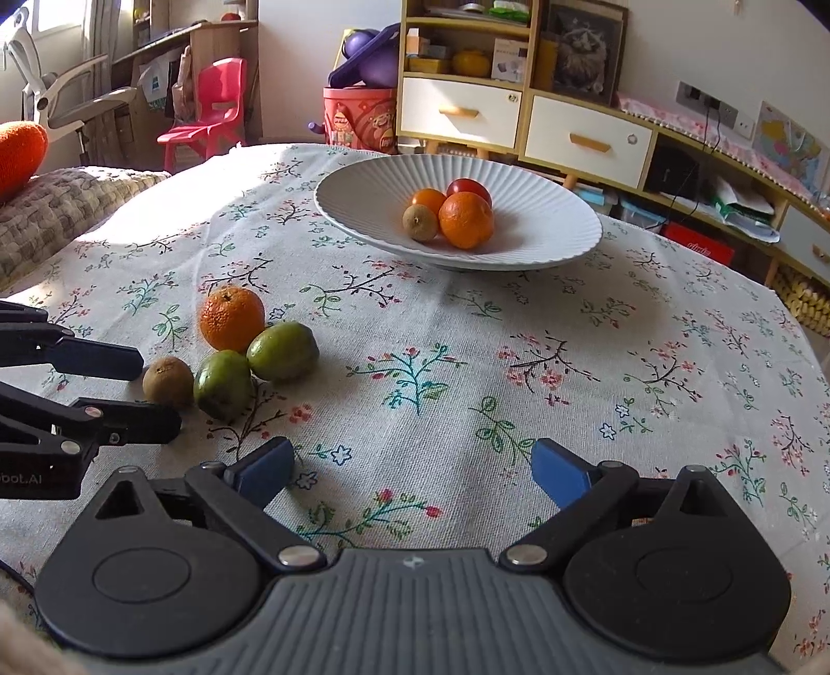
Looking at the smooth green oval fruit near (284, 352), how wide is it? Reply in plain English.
Maybe 3.2 centimetres.
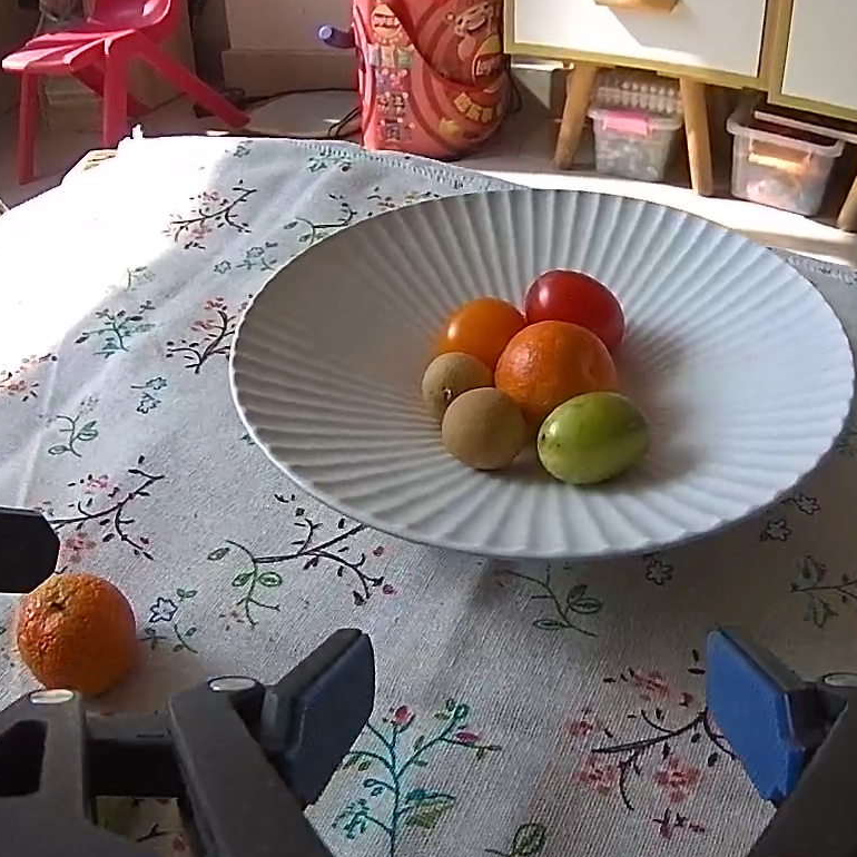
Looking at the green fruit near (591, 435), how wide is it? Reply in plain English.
Maybe 3.2 centimetres.
